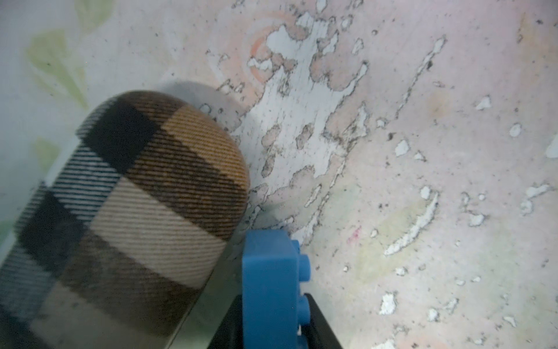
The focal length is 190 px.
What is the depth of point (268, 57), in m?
0.086
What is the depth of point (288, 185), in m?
0.092
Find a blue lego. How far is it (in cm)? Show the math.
Location: (276, 308)
Edges: (242, 289), (299, 289)
Apparent size = 299 - 242 = 57 px
Actual size ≈ 2.0 cm
Distance = focal length · actual size / apparent size = 190 · 2.0 / 57 = 6.7 cm
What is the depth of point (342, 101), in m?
0.091
